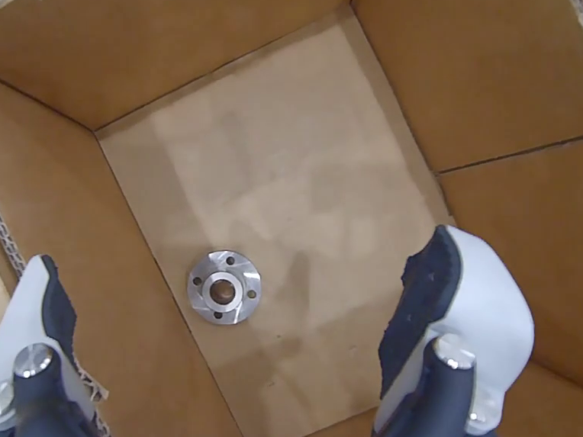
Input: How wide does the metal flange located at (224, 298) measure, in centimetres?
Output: 5.6cm wide.
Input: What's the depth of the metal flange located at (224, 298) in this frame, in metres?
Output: Maybe 0.276m.
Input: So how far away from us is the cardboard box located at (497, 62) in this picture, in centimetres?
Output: Approximately 16.1cm.
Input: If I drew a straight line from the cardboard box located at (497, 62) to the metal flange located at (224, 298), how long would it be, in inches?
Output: Around 8.6in, point to point.
